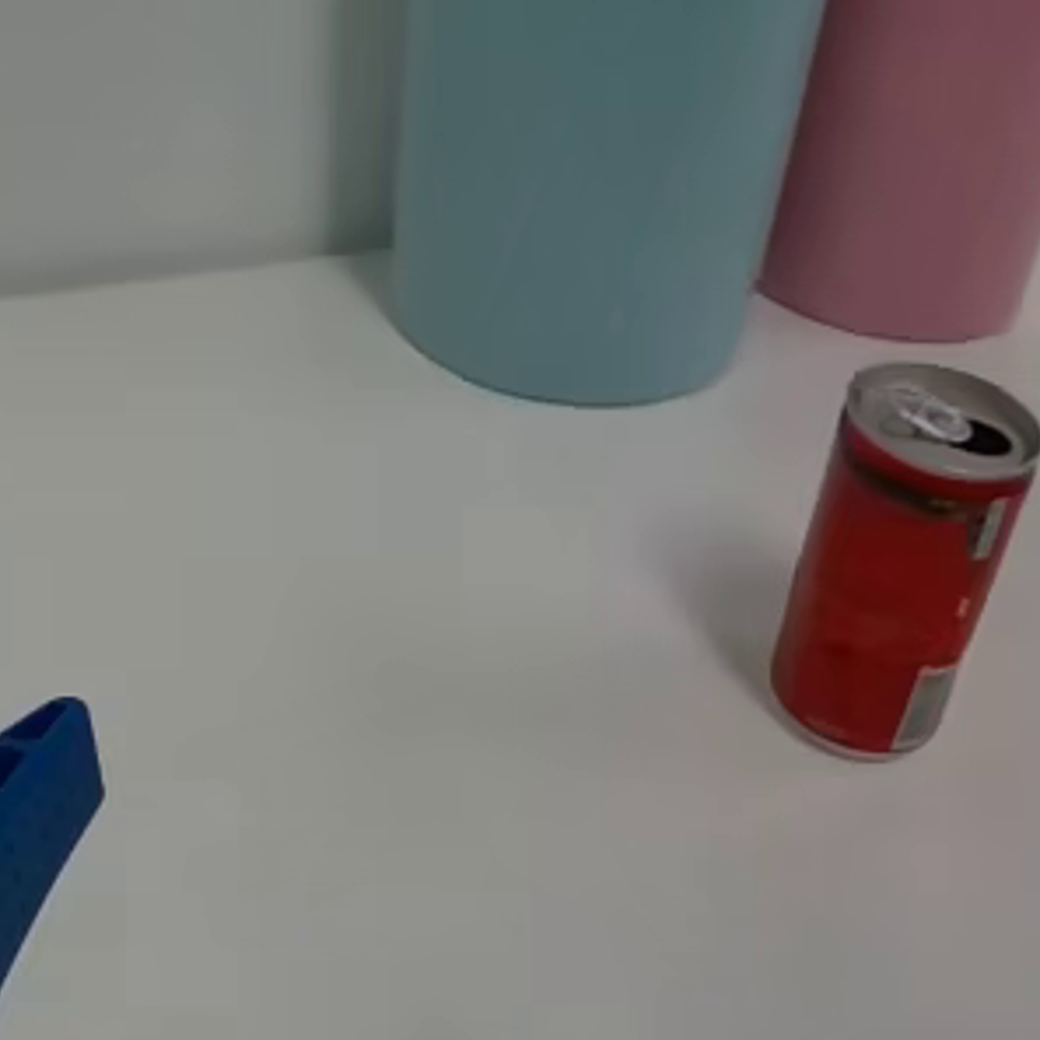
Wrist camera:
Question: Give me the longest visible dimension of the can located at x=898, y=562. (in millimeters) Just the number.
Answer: 112

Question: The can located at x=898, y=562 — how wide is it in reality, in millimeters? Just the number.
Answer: 48

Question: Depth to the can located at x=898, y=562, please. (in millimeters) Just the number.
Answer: 356

